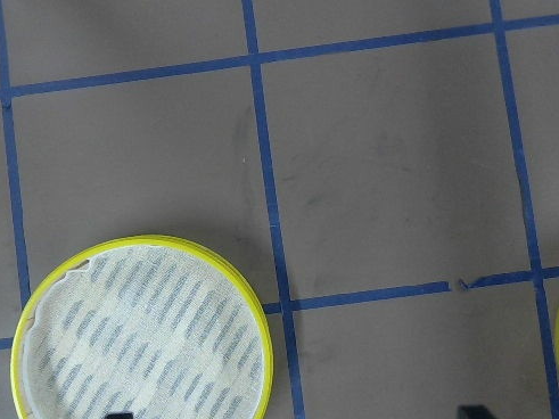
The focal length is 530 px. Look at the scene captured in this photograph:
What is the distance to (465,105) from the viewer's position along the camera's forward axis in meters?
0.514

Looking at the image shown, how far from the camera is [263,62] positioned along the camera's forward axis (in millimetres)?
512

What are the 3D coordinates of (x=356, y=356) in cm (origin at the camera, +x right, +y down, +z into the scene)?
(7.3, 13.9, 49.5)

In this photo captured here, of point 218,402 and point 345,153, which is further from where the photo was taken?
point 345,153

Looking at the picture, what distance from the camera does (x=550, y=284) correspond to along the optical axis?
0.506m

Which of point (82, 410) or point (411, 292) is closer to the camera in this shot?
point (82, 410)

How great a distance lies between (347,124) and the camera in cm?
51.0

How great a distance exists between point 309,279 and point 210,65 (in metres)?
0.227

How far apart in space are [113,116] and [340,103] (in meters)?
0.219

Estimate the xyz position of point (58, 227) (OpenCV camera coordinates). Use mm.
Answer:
(-211, 17, 494)

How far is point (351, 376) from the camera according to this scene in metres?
0.493

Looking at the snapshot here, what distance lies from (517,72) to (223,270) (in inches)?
13.38

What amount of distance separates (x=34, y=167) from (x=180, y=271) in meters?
0.178

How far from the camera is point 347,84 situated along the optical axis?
0.512 meters

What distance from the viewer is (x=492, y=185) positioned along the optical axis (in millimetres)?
510

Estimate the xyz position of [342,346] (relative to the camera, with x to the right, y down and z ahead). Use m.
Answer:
(0.059, 0.129, 0.495)

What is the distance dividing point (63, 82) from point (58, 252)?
164 mm

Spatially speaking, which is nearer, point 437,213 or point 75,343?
point 75,343

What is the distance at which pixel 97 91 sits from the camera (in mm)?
505

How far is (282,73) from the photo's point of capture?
0.511 metres

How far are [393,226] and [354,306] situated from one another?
0.279ft
